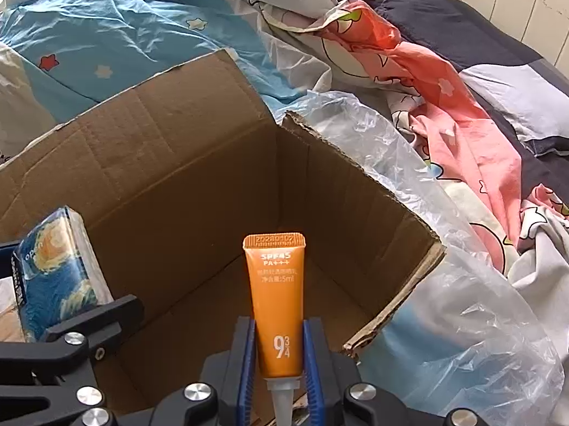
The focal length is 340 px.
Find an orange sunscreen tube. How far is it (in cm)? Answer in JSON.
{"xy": [277, 301], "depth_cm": 12.3}
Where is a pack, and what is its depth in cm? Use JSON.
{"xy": [56, 274], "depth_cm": 12.3}
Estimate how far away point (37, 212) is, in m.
0.19
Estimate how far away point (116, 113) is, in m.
0.21
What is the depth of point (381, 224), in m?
0.24
